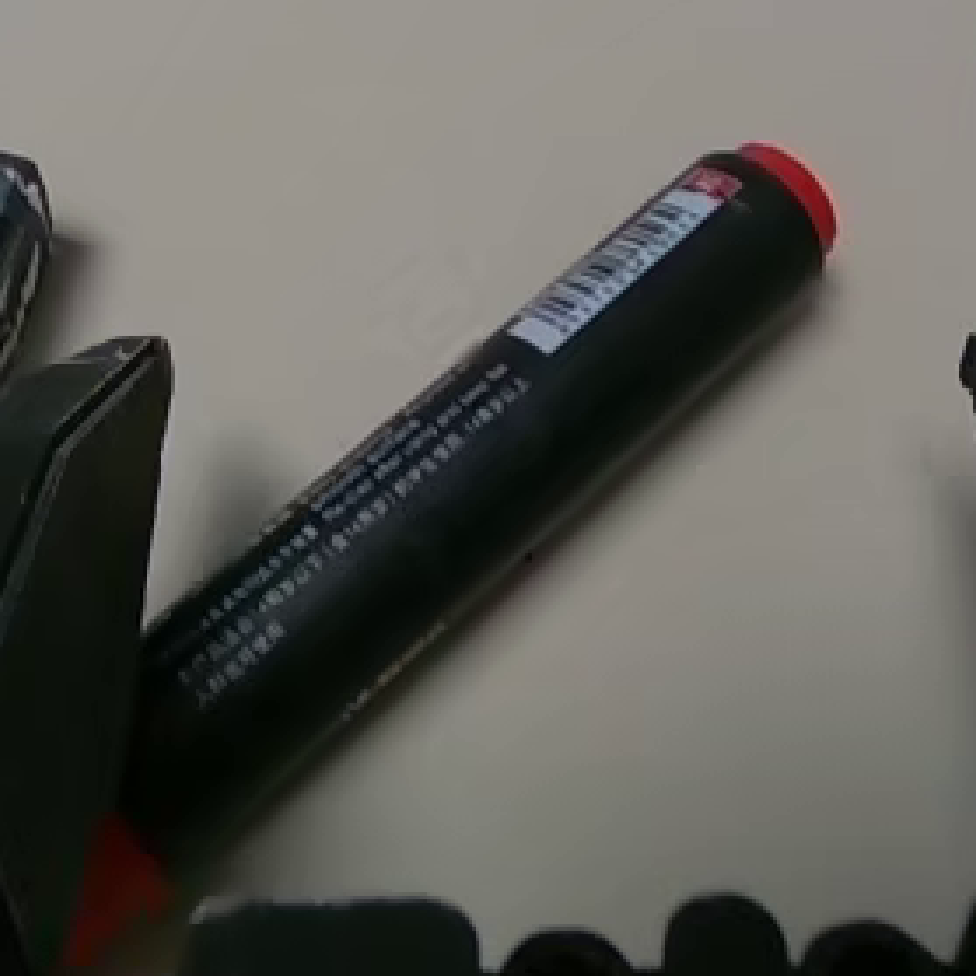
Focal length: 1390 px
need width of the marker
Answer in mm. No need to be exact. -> around 19 mm
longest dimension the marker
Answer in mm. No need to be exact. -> around 91 mm
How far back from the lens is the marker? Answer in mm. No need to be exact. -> around 128 mm
